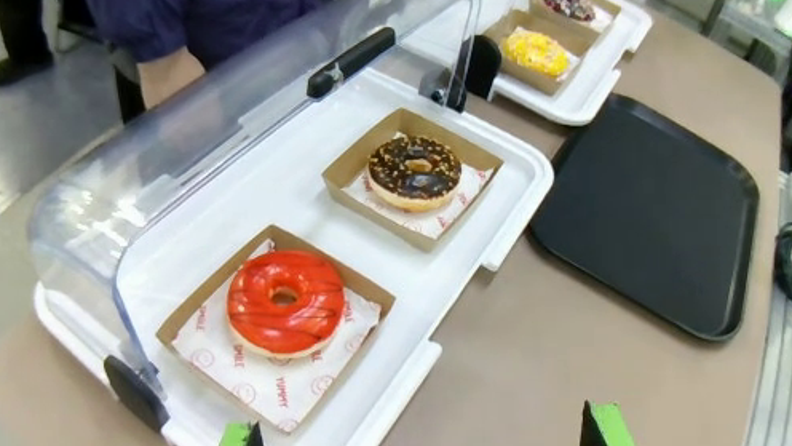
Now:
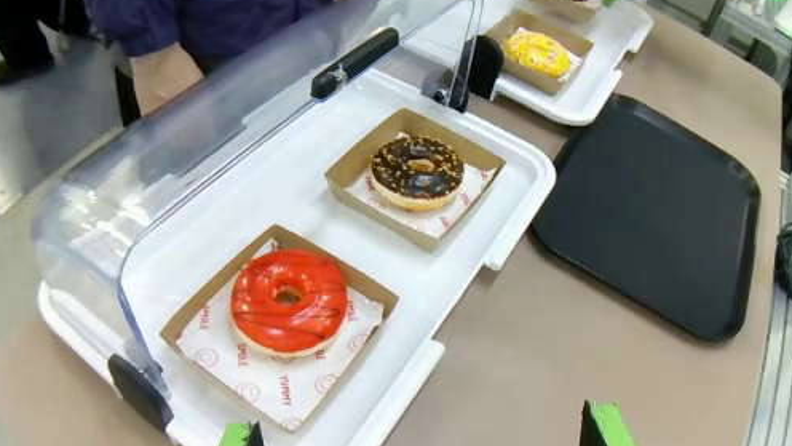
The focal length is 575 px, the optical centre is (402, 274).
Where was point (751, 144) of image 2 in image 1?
[750, 144]
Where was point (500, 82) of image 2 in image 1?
[498, 82]
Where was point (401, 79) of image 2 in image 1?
[399, 78]
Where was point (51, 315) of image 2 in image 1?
[47, 316]
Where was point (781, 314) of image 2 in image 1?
[780, 314]
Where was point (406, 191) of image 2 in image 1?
[403, 191]
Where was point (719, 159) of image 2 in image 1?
[717, 158]
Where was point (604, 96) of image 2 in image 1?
[602, 96]
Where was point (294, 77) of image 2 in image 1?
[291, 76]
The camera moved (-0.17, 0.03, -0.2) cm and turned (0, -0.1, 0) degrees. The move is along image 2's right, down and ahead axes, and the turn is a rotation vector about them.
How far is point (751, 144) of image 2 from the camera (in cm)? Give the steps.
In image 1: (750, 144)
Lens distortion: too large to triangulate
Estimated depth ≈ 76.7 cm
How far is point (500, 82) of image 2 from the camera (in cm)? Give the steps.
In image 1: (498, 82)
Lens distortion: too large to triangulate
Estimated depth ≈ 69.7 cm
